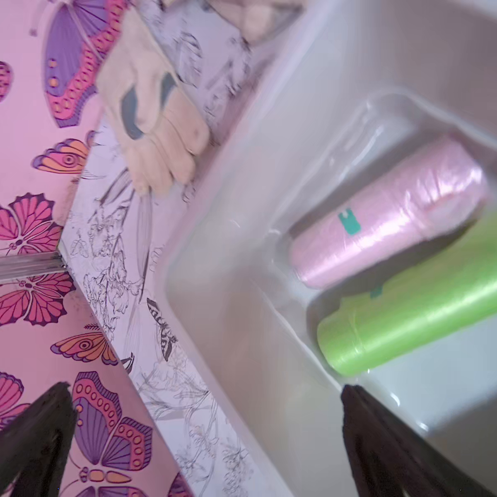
Prompt: For this image, determine the depth of the pink roll at (413, 206). In inches, please.
Response: Its depth is about 7.2in.

Prompt: For a two-finger grasp, how wide is the pink roll at (413, 206) in inches?
Response: Maybe 1.9in.

Prompt: I'm wondering how far the green roll at (493, 270) is from the pink roll at (413, 206). In inches, please.
Response: Looks like 2.2in.

